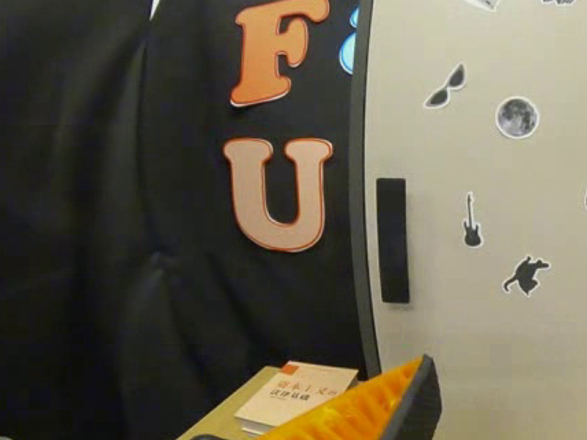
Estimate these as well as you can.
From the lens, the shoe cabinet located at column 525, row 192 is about 34.8 cm away.
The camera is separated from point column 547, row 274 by 35.0 cm.
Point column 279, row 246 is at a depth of 108.2 cm.
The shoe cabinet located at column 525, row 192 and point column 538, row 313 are 13.2 cm apart.
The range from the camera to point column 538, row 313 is 36.0 cm.
